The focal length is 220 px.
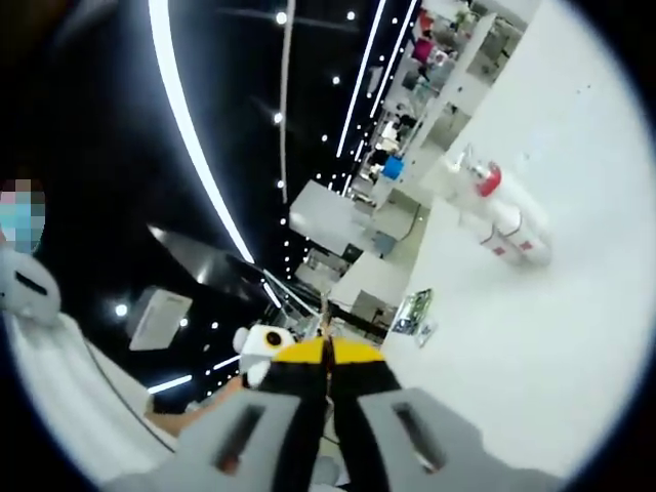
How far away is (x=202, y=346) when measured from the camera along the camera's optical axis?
152.18 inches

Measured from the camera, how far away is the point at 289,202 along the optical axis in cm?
496.9

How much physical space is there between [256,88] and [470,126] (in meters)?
2.610

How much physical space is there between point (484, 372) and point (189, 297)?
10.592ft

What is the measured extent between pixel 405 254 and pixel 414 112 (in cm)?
378.9

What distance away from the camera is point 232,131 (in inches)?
89.72

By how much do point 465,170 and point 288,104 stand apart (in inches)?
141.11

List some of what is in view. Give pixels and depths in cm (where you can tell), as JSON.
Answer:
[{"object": "white desk", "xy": [534, 350]}, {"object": "small printed card", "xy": [413, 311], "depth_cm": 49.4}]

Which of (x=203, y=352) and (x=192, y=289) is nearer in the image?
(x=192, y=289)

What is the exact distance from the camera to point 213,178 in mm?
2021

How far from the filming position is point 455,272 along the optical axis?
39.5cm

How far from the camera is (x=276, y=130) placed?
306.6 cm

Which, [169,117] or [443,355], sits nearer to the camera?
[443,355]

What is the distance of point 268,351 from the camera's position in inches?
9.26

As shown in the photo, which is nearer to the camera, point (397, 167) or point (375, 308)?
point (375, 308)

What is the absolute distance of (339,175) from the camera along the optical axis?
536.1 centimetres

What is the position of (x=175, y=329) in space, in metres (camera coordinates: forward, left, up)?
(2.404, 2.291, -1.290)

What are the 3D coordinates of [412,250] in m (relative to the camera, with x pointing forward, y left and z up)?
(3.105, -1.267, -0.113)
